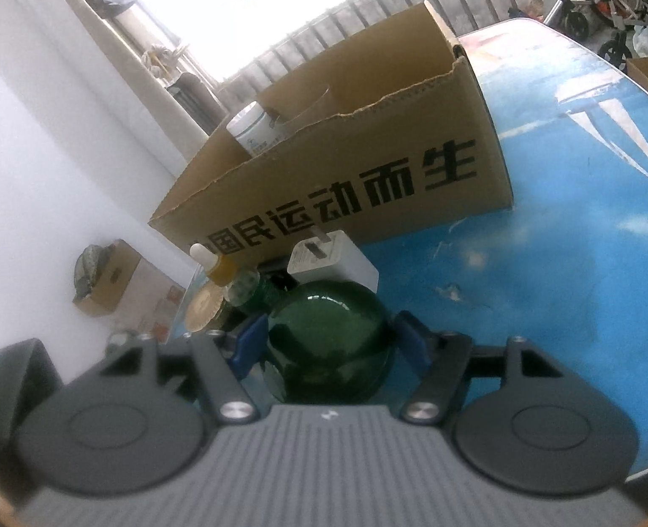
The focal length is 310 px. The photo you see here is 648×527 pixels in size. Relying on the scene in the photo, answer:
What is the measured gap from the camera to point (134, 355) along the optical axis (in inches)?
2.96

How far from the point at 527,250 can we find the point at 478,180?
0.05 metres

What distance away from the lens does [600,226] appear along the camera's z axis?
0.14 m

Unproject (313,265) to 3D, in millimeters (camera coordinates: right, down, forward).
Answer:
(-7, 1, 205)

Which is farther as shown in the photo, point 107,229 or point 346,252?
point 107,229

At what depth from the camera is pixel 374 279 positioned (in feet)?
0.74

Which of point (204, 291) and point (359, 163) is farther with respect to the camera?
point (204, 291)

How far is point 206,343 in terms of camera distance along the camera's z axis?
0.282ft

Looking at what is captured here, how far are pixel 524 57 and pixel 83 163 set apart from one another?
129.2 cm

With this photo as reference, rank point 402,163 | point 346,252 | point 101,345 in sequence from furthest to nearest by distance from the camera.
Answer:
point 101,345
point 346,252
point 402,163

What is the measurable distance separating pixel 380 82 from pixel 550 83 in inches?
8.09

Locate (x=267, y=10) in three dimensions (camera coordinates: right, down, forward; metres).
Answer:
(-0.377, -1.594, 1.517)

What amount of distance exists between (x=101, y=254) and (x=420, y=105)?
143.9 cm

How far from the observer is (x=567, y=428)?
0.141 feet

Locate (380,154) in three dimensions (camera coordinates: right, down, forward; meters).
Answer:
(0.033, -0.063, 0.174)

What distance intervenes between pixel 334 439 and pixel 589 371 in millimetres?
142

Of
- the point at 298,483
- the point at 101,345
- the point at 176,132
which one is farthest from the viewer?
the point at 101,345

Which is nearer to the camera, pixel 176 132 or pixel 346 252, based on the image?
pixel 346 252

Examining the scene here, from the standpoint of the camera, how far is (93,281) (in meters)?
1.09

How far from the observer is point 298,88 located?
1.205ft

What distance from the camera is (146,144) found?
1044 millimetres

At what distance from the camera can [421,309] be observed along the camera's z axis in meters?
0.20
